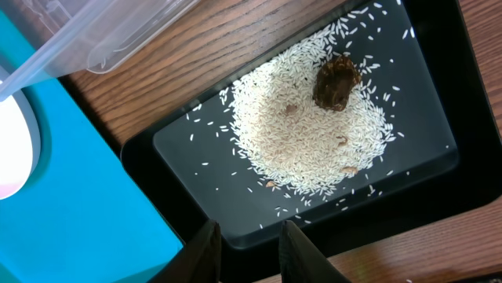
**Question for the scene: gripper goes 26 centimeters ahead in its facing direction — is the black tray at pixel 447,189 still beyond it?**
no

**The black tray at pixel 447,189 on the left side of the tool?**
no

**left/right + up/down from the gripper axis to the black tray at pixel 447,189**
17.4 centimeters to the right / 6.0 centimeters down

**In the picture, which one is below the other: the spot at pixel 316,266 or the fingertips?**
the spot at pixel 316,266

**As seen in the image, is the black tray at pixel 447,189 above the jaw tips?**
yes

